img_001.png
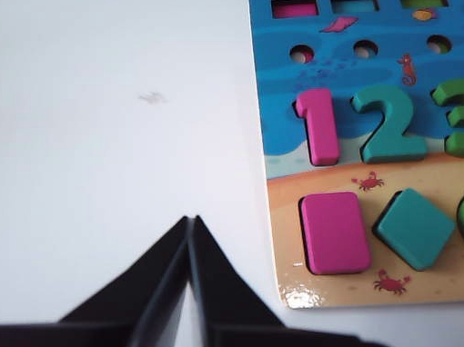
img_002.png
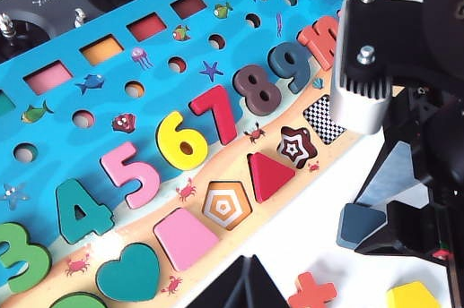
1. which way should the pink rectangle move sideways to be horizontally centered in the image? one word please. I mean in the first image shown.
left
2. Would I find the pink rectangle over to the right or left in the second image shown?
left
